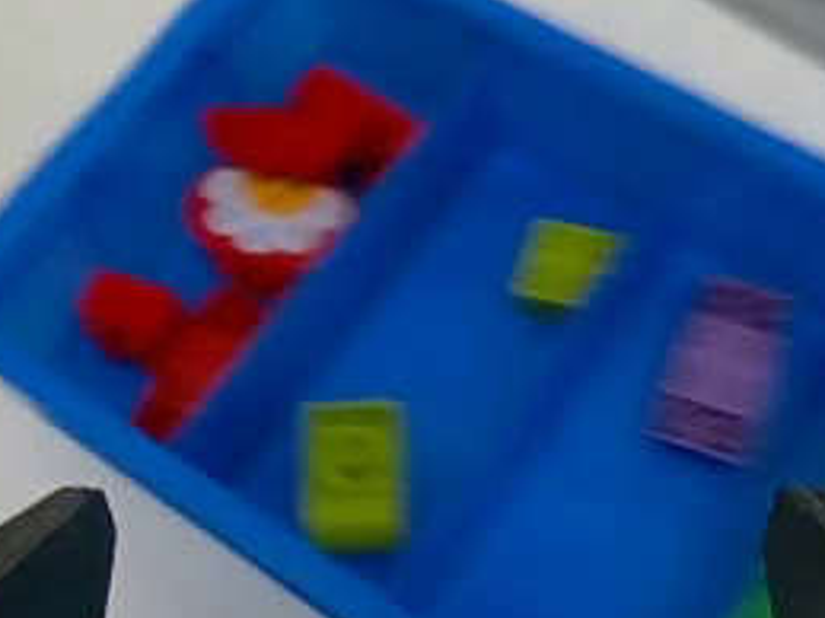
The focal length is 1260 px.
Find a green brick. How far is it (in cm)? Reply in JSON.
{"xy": [355, 444], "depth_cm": 42.4}
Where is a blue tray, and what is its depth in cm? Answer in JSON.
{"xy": [574, 562], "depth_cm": 42.0}
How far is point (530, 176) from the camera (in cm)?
48.4
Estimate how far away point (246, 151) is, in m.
0.454
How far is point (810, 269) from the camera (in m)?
0.424
